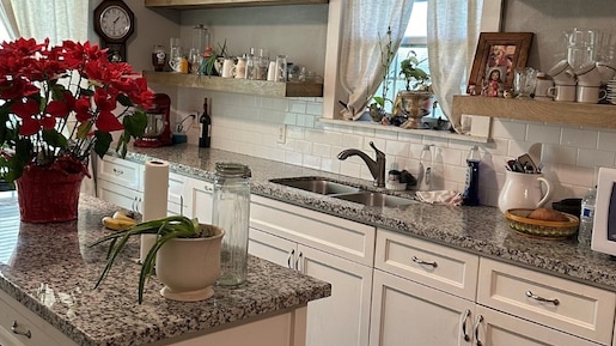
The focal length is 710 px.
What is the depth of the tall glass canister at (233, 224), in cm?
186.0
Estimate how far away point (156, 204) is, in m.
1.942
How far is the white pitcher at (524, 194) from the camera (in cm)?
276.0
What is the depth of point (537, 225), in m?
2.568
